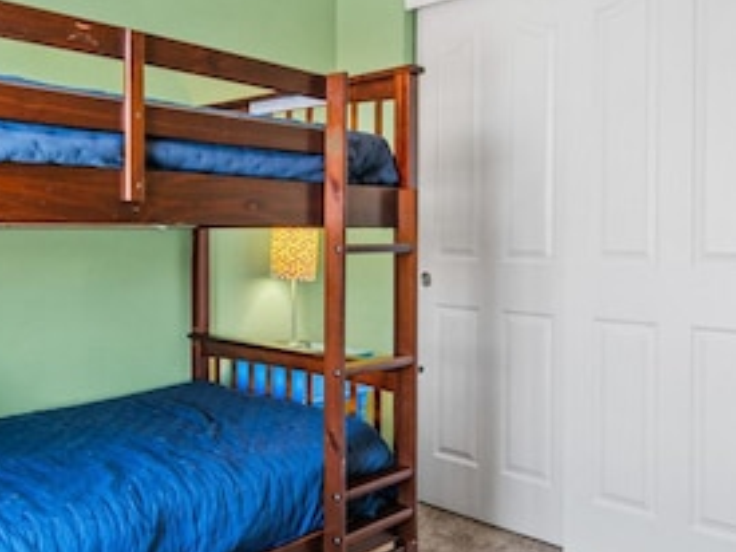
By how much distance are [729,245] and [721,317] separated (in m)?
0.23

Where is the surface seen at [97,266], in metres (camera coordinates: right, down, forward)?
(-0.96, -0.03, 2.60)

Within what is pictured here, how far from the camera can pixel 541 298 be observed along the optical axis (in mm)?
3189

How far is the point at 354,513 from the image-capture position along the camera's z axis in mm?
2281

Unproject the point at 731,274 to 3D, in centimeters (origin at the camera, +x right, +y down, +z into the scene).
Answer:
(110, -1, 271)

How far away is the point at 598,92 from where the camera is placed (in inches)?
115

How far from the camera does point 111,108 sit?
4.81ft

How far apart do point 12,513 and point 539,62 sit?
2.51 metres

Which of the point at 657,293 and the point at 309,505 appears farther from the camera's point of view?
the point at 657,293

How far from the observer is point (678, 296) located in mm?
2809

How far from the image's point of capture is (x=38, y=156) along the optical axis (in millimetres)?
1341

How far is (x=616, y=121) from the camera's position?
2.90 m

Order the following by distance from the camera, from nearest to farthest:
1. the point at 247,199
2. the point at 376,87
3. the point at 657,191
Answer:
the point at 247,199
the point at 376,87
the point at 657,191

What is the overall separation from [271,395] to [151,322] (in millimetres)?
537

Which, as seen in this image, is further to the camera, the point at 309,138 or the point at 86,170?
the point at 309,138

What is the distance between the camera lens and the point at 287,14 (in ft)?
11.2

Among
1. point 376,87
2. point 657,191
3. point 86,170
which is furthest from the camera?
point 657,191

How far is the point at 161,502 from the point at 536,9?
7.78 feet

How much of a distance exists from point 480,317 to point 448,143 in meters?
0.74

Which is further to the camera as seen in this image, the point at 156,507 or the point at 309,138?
the point at 309,138

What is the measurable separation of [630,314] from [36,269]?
79.8 inches

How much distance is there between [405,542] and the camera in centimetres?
239

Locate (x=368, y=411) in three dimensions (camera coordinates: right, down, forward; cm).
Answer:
(-3, 59, 352)
